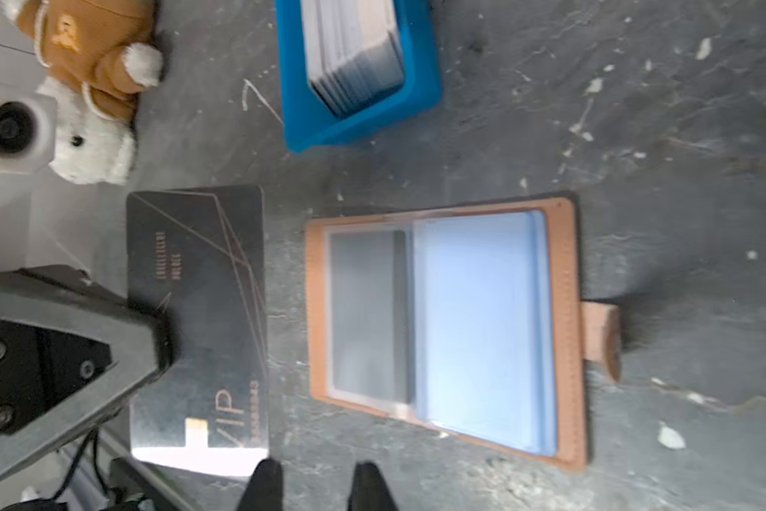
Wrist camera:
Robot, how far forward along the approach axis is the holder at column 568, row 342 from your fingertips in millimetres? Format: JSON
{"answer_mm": 94}
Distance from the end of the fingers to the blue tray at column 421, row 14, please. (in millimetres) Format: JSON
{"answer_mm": 224}
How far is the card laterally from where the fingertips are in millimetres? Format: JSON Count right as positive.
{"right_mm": -36}
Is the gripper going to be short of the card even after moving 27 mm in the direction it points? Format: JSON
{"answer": true}
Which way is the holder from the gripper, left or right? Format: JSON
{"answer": "right"}
